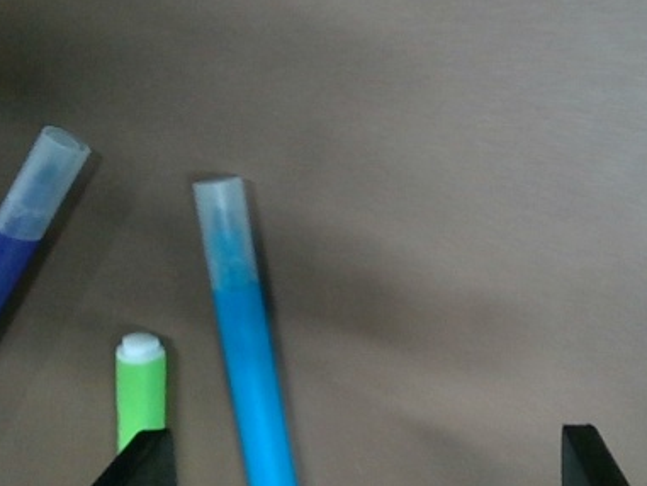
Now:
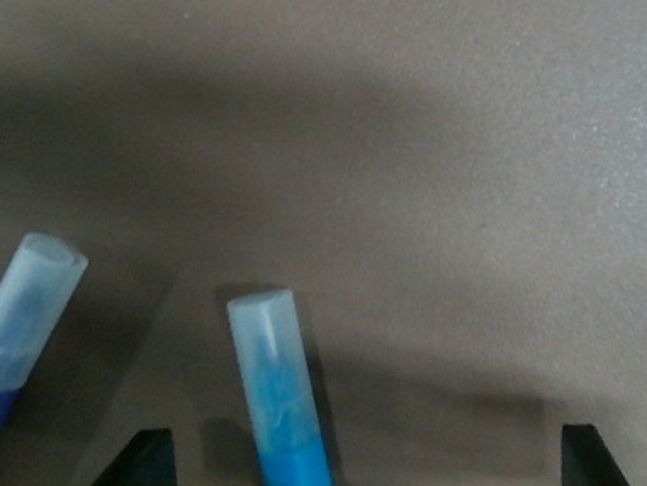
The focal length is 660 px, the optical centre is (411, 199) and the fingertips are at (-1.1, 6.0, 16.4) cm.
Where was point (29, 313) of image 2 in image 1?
[46, 184]
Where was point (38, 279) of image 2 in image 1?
[53, 160]
